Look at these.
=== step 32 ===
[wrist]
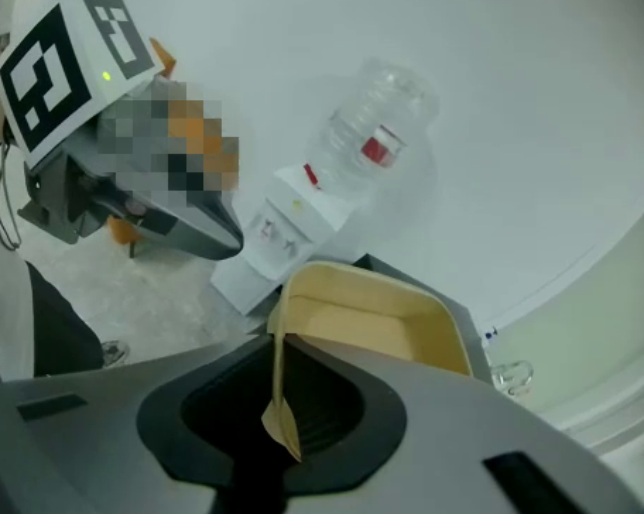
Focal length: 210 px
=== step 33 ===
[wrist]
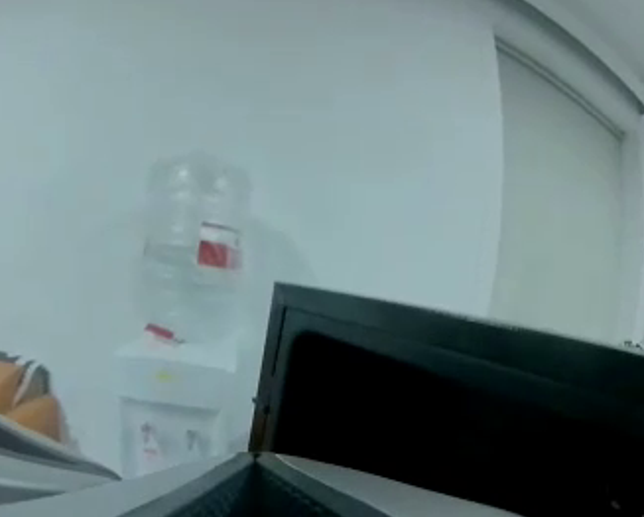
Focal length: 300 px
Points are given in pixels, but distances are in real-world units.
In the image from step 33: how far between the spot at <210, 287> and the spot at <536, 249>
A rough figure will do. ~158 centimetres.
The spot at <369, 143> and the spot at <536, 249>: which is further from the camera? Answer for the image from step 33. The spot at <536, 249>.
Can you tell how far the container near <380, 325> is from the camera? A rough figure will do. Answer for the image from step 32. ~19 centimetres.
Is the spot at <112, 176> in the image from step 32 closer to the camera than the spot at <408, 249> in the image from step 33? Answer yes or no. Yes.
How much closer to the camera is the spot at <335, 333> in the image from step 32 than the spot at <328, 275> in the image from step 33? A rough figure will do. 83 centimetres.
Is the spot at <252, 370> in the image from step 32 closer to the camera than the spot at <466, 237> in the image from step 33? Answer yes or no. Yes.
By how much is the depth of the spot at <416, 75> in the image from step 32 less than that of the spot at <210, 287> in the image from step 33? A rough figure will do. 22 centimetres.
